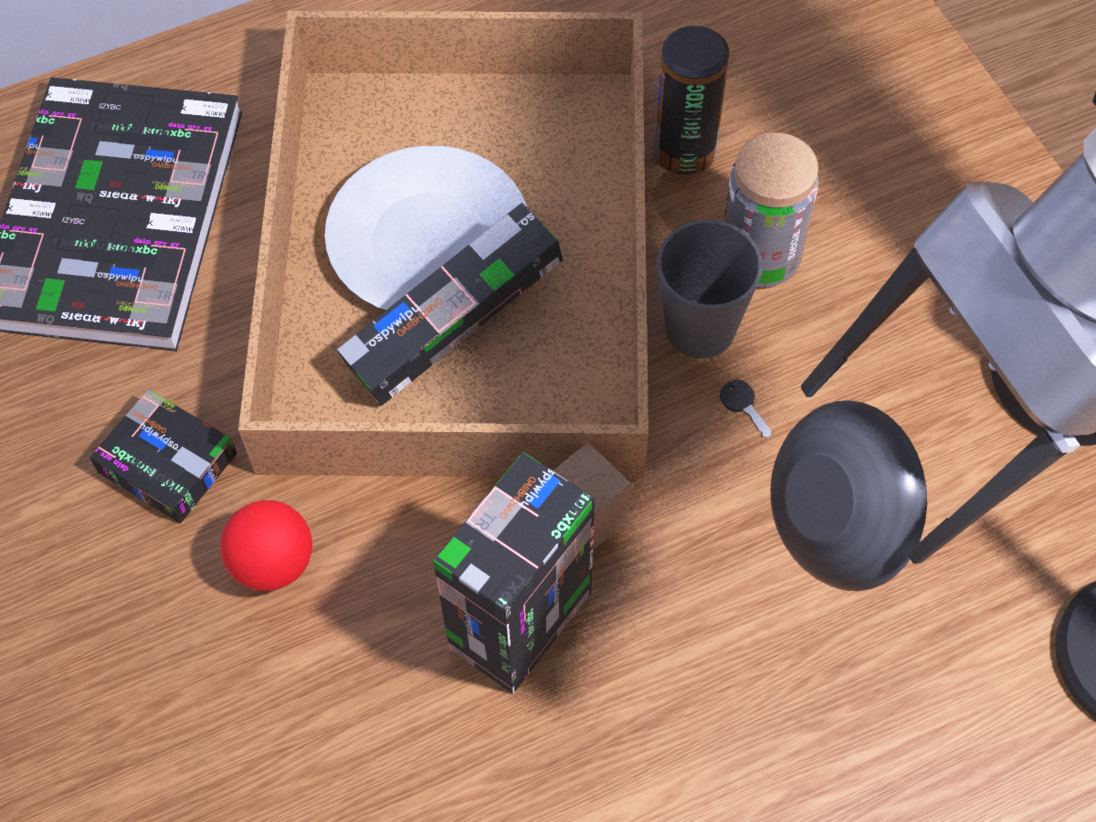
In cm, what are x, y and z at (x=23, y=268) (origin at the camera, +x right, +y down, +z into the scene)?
(-42.6, -11.5, 133.5)

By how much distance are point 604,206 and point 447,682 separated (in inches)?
17.01

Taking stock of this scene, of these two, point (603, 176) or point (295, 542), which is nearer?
point (295, 542)

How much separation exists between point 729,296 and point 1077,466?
0.299 m

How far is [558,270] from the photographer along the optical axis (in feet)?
4.435

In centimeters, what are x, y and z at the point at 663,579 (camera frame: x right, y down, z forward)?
(8.6, 12.6, 122.6)

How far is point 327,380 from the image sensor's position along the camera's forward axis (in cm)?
130.5

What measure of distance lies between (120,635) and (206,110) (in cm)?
46.8

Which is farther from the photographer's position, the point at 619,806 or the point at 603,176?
the point at 603,176

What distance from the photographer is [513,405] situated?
129.3cm

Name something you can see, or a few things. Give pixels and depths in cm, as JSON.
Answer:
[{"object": "cup", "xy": [710, 279], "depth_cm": 131.4}]

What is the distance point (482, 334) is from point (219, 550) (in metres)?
0.270

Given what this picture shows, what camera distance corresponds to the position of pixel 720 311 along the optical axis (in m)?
1.232

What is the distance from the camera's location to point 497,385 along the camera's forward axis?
130.2cm

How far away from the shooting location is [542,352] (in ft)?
4.317

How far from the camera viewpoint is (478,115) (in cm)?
142.8

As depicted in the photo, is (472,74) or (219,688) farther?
(472,74)

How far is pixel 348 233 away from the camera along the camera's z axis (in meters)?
1.356
